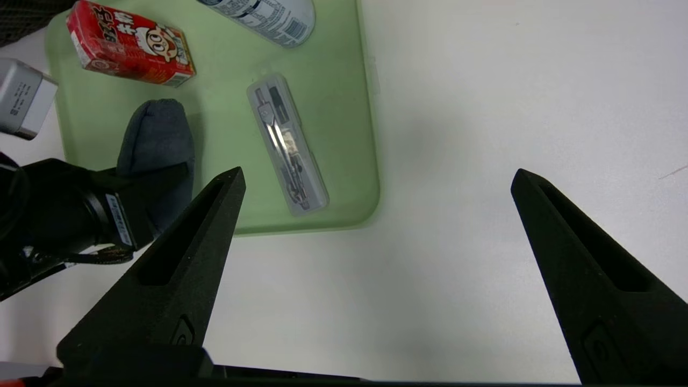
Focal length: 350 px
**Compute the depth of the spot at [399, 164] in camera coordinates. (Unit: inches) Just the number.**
11.4

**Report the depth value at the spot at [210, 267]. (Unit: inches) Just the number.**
3.6

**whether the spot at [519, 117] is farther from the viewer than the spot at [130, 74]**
No

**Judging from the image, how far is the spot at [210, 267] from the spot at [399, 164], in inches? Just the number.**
8.6

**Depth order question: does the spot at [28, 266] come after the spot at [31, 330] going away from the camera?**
No

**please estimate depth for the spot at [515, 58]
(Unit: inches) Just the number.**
10.0

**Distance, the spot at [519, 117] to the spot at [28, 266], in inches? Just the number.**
13.5

